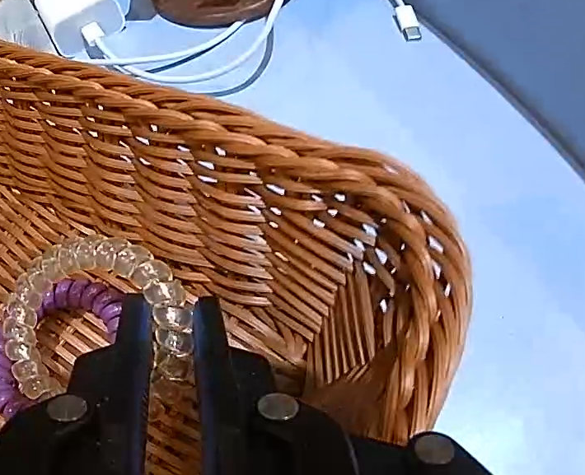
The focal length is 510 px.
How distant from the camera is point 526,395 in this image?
0.527 feet

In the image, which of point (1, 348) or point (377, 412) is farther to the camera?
point (1, 348)

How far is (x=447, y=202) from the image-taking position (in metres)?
0.197

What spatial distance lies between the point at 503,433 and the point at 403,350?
3.29 inches

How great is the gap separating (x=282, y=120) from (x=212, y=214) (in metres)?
0.083

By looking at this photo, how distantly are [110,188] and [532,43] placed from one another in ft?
0.608

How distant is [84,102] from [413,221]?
109mm

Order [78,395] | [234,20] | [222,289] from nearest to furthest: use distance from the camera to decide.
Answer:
[78,395]
[222,289]
[234,20]

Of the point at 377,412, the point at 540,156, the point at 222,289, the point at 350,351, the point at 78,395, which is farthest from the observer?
the point at 540,156

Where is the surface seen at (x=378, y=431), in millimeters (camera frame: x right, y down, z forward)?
(19, 40, 98)

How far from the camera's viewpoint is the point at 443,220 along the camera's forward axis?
0.392ft

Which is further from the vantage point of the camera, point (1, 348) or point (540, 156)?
point (540, 156)

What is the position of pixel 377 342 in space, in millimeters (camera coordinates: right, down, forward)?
(22, 26, 122)

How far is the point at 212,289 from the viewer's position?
0.554 feet

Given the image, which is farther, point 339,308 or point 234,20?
point 234,20

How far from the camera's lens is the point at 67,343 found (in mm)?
154

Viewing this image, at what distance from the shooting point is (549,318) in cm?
17.3

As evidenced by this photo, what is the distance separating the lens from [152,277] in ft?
0.454

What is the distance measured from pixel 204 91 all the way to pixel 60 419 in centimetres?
18.9

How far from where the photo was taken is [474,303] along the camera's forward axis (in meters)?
0.178

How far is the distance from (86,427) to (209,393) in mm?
23

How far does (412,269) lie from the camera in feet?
0.378

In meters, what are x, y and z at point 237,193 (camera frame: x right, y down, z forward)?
(-0.016, -0.013, 0.146)
